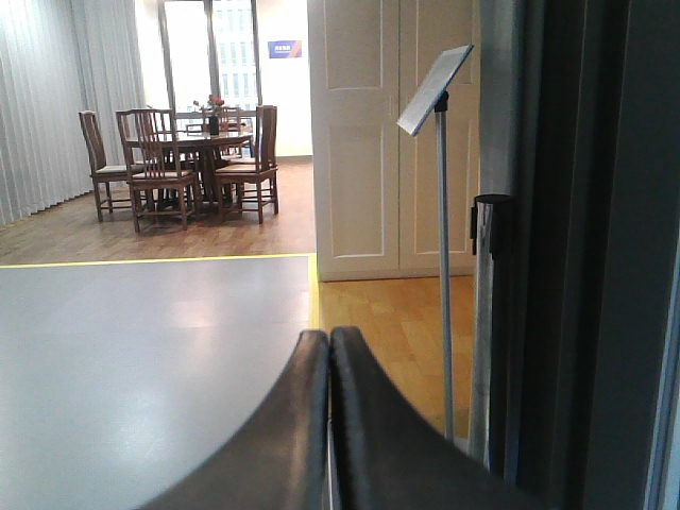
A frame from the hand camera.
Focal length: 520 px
[request] How far is pixel <103, 489> from where the picture was taken?
[reply] Pixel <103, 489> is at a depth of 1.53 m.
[request] Quick one: depth of pixel <663, 355>?
[reply] In this image, the depth of pixel <663, 355> is roughly 0.36 m.
[request] When you look at this picture and think about how far things are from the camera, which would you say is nearer, pixel <249, 300> or pixel <257, 353>?
[reply] Comparing how far pixel <249, 300> and pixel <257, 353> are from the camera, the nearer is pixel <257, 353>.
[request] Please give distance of pixel <663, 355> from pixel <103, 489>.
[reply] The 3D distance between pixel <663, 355> and pixel <103, 489> comes to 1.62 m.
[request] Pixel <401, 73> or pixel <293, 277>, farther from camera?
[reply] Of the pair pixel <401, 73> and pixel <293, 277>, the one farther out is pixel <293, 277>.
[request] Is it more than 2 m from the camera to pixel <248, 273>? Reply YES or NO.
[reply] YES
[request] Report the point-to-point distance between pixel <249, 300> and pixel <257, 353>.
[reply] The segment joining pixel <249, 300> and pixel <257, 353> has a length of 0.65 m.
